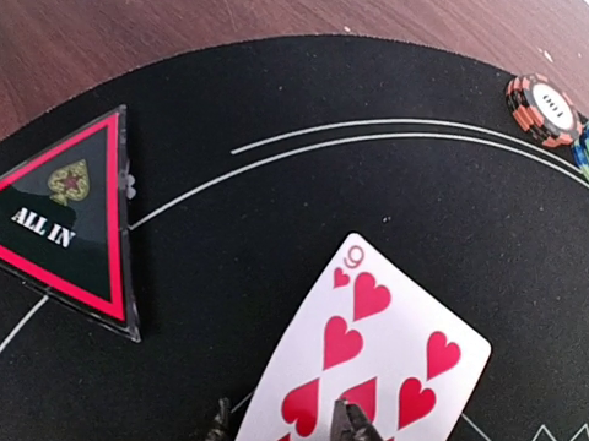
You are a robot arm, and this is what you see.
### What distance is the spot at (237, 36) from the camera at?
153 mm

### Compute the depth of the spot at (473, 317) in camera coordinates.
126 mm

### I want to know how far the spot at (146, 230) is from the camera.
112 mm

